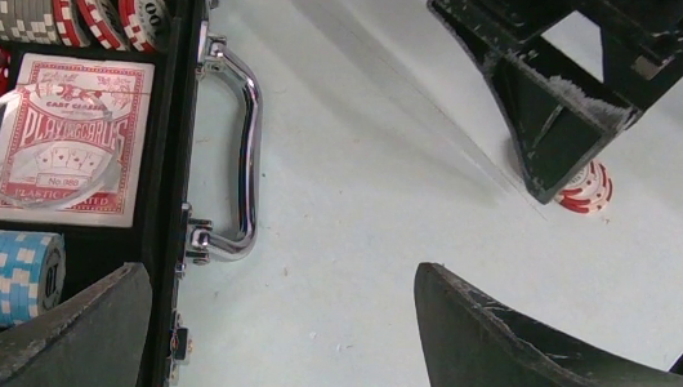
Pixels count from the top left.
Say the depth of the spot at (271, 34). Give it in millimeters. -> Its depth is about 334 millimeters.
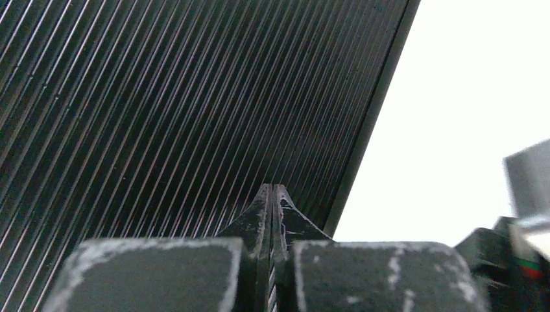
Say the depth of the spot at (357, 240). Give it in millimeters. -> Its depth is about 265 millimeters.
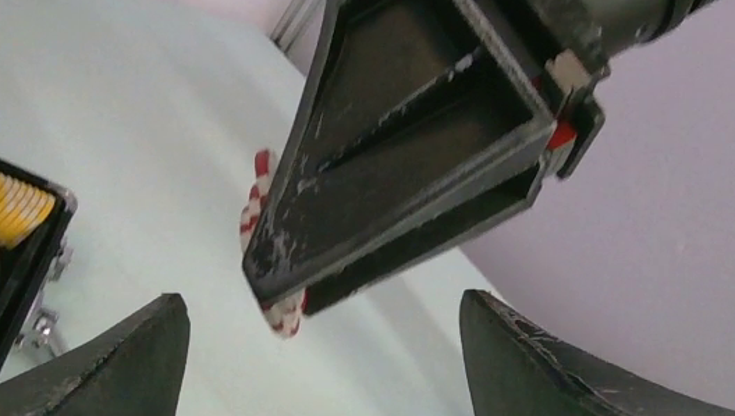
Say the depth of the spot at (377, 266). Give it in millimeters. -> Its depth is about 188 millimeters.
